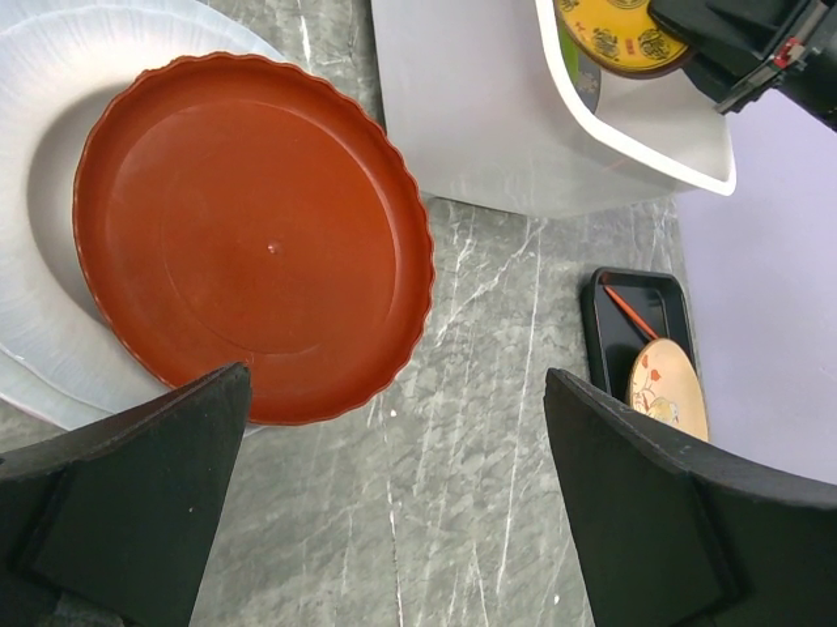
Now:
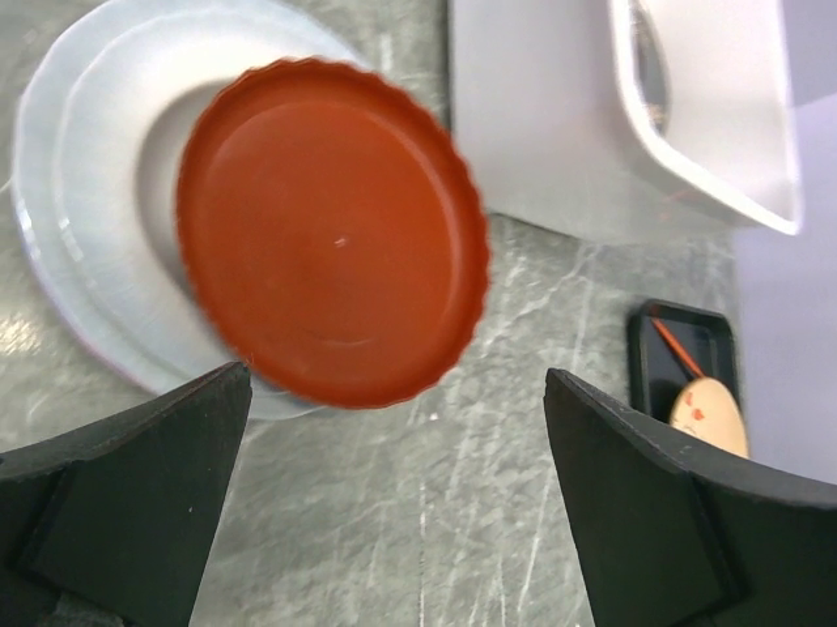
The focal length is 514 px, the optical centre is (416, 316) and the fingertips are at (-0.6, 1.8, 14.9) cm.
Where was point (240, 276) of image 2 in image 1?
[162, 299]
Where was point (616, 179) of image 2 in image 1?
[555, 155]
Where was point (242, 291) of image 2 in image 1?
[167, 315]
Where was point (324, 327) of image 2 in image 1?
[264, 341]
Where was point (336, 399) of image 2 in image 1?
[285, 414]
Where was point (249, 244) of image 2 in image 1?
[168, 263]
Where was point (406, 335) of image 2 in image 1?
[352, 337]
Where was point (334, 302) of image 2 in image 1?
[271, 313]
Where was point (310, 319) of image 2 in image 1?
[247, 334]
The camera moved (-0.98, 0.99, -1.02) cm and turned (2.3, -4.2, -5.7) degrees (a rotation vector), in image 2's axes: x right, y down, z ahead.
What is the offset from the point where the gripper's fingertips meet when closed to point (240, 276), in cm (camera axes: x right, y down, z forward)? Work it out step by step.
Match in image 1: (162, 299)
Lens distortion: small
Without the rotation = (162, 299) rotated by (-2.3, 4.2, 5.7) degrees = (209, 297)
Disparity in x = 209 - 240 = -31 px
Pixels from centre = 209 - 416 = -207 px
Depth = (focal length * move right - pixels from centre * move ahead) / disparity = (514 * (-0.98) - (-207) * (-1.02)) / (-31) = (-503.72 - 211.14) / (-31) = -714.86 / (-31) = 23.1 cm
Right of the camera = (x - centre x) * depth / focal length = (240 - 416) * 23.1 / 514 = -7.9 cm
Down from the camera = (y - centre y) * depth / focal length = (276 - 316) * 23.1 / 514 = -1.8 cm
Offset = (right, down, depth) - fingertips = (-7.9, -1.8, 23.1) - (-0.6, 1.8, 14.9) = (-7.3, -3.6, 8.2) cm
Would the fingertips close on that exact spot? no
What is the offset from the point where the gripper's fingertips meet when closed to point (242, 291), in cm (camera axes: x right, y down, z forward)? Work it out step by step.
Match in image 1: (167, 315)
Lens distortion: small
Without the rotation = (167, 315) rotated by (-2.3, 4.2, 5.7) degrees = (212, 313)
Disparity in x = 212 - 242 = -30 px
Pixels from centre = 212 - 416 = -204 px
Depth = (focal length * move right - pixels from centre * move ahead) / disparity = (514 * (-0.98) - (-204) * (-1.02)) / (-30) = (-503.72 - 208.08) / (-30) = -711.8 / (-30) = 23.7 cm
Right of the camera = (x - centre x) * depth / focal length = (242 - 416) * 23.7 / 514 = -8.0 cm
Down from the camera = (y - centre y) * depth / focal length = (291 - 316) * 23.7 / 514 = -1.2 cm
Offset = (right, down, depth) - fingertips = (-8.0, -1.2, 23.7) - (-0.6, 1.8, 14.9) = (-7.4, -3.0, 8.8) cm
Would the fingertips close on that exact spot? no
